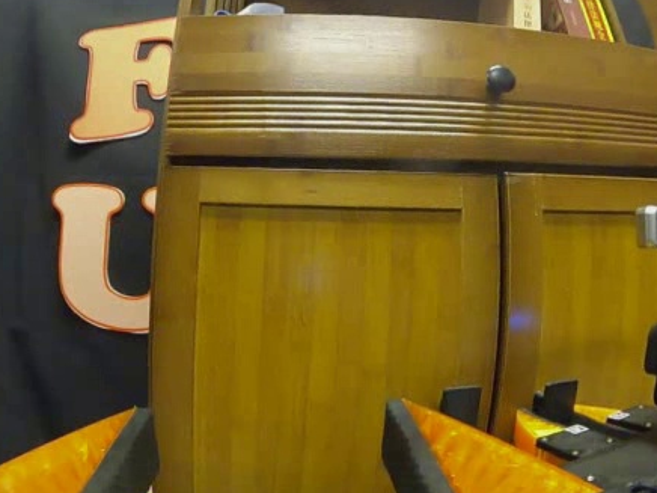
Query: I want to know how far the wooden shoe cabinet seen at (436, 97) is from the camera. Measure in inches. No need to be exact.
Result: 15 in.
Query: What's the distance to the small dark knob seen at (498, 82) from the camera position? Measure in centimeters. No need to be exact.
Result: 37 cm.
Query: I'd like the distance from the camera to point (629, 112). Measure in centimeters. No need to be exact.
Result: 40 cm.
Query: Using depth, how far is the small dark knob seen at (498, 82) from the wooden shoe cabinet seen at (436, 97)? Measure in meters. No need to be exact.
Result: 0.06 m.
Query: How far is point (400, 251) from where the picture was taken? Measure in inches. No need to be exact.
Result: 15 in.
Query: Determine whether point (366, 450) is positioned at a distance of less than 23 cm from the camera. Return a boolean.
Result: False
